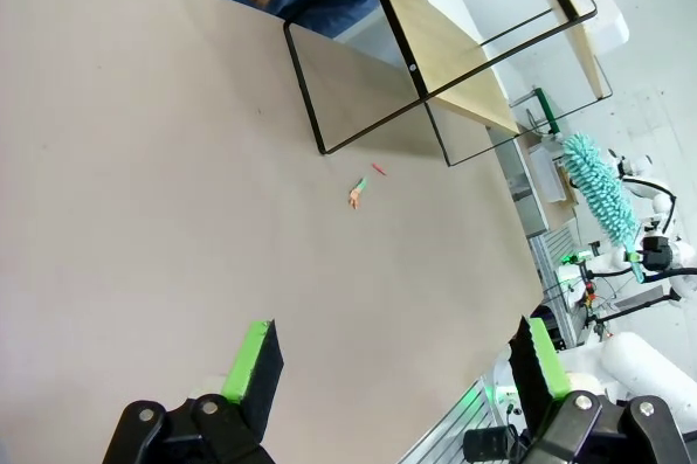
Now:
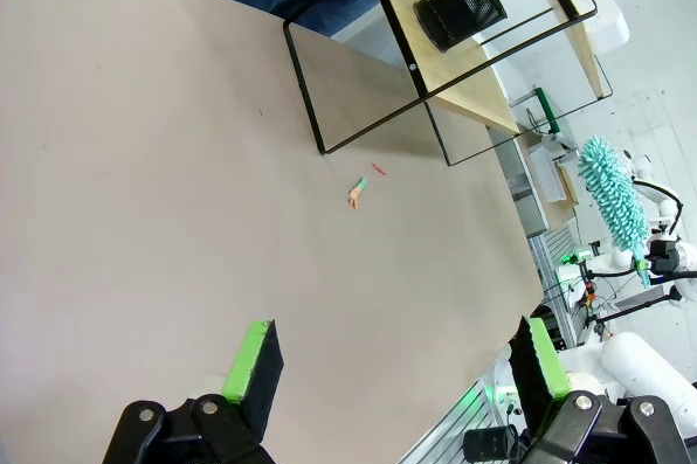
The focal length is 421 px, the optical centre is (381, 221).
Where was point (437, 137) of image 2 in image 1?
[438, 137]
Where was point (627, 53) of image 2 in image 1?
[627, 53]
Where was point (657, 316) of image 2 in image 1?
[657, 316]
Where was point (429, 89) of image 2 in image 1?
[429, 90]
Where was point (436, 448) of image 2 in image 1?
[436, 448]
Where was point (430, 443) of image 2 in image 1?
[430, 443]
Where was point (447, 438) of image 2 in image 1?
[447, 438]
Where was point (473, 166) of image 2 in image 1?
[473, 166]
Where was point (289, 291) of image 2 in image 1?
[289, 291]
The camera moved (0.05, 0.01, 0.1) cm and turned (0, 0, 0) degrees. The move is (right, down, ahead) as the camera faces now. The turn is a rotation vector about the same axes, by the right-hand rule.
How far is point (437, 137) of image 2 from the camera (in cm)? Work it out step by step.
Match in image 1: (438, 137)
Lens distortion: small
With the camera's turn undone = (438, 137) rotated by (0, 0, 0) degrees = (438, 137)
Shift in x = 438 - 437 = 1 px, too small to triangulate
Depth ≈ 95.6 cm
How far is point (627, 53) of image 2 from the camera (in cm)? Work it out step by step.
Match in image 1: (627, 53)
Lens distortion: too large to triangulate
Depth ≈ 278.9 cm
